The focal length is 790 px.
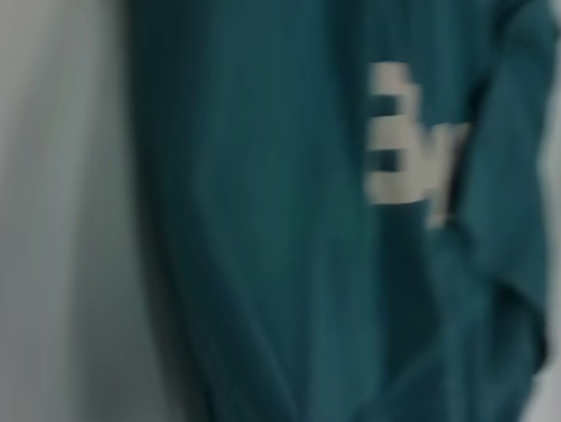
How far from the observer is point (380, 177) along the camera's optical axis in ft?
1.001

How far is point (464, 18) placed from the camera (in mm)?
398

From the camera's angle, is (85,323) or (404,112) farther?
(404,112)

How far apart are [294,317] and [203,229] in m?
0.051

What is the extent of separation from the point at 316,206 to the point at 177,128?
83 millimetres

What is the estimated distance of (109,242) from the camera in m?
0.188

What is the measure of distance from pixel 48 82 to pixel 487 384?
30.6 centimetres

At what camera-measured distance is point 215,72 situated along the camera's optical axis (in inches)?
7.63

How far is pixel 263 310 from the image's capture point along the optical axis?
22.3cm

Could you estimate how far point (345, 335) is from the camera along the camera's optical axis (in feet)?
0.896

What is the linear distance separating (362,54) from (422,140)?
0.217ft

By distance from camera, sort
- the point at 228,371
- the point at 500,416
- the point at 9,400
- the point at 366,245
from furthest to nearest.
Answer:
the point at 500,416, the point at 366,245, the point at 228,371, the point at 9,400

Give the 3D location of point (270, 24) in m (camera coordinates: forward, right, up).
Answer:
(0.238, -0.003, 0.056)

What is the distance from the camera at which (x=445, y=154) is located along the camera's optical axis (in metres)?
0.380

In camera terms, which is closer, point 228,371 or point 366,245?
point 228,371

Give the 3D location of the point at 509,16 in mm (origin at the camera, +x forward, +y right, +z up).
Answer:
(453, 127, 108)

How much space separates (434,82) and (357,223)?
114 millimetres

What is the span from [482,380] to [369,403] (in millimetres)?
124

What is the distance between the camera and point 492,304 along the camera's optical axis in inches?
16.74

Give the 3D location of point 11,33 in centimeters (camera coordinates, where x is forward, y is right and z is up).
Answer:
(16.2, -5.6, 3.7)

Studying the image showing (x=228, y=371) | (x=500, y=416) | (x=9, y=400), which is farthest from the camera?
(x=500, y=416)

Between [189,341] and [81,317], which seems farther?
[189,341]

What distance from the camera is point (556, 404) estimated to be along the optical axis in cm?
61.7
